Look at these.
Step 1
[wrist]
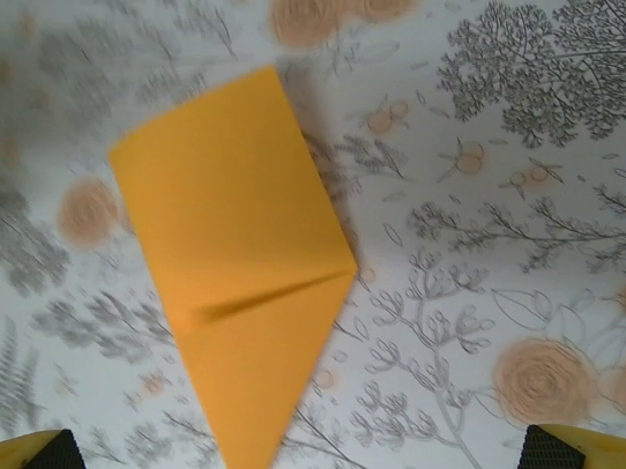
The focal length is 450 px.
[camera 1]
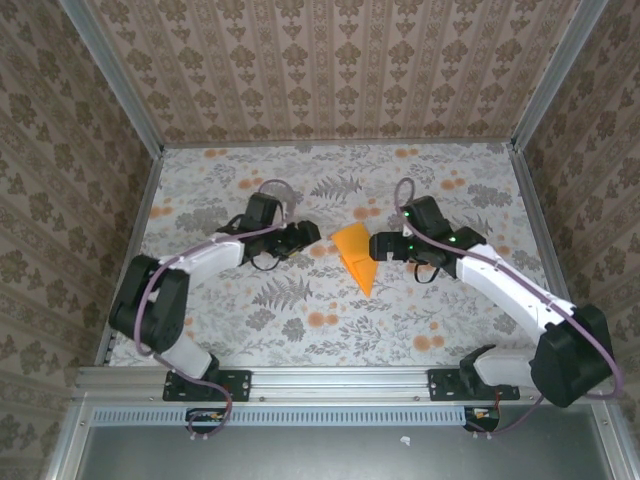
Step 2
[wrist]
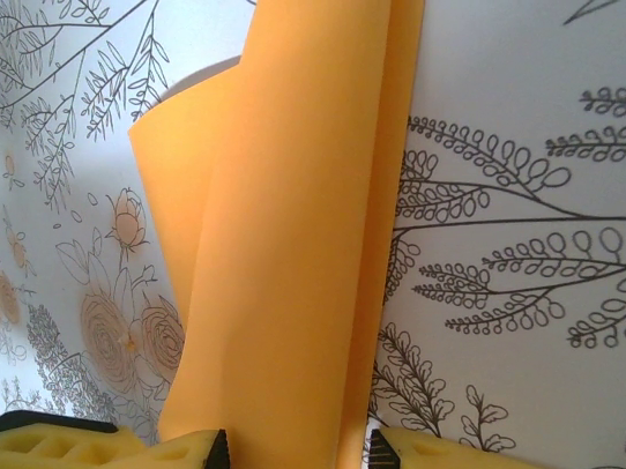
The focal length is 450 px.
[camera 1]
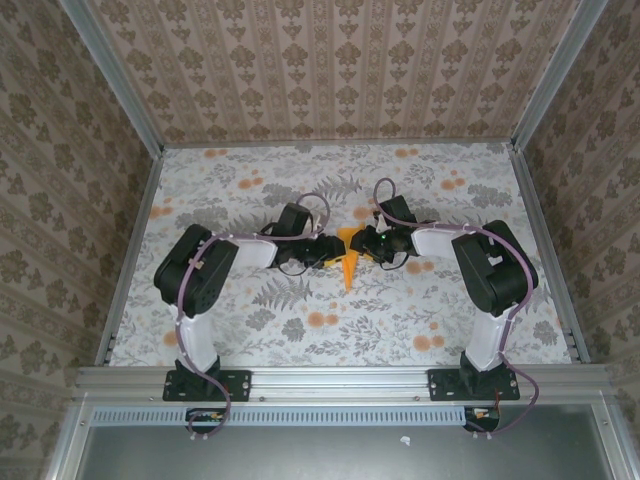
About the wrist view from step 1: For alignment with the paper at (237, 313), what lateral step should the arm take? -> Left by 2.8 centimeters
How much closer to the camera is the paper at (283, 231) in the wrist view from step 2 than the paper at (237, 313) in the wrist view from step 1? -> 13.4 centimeters
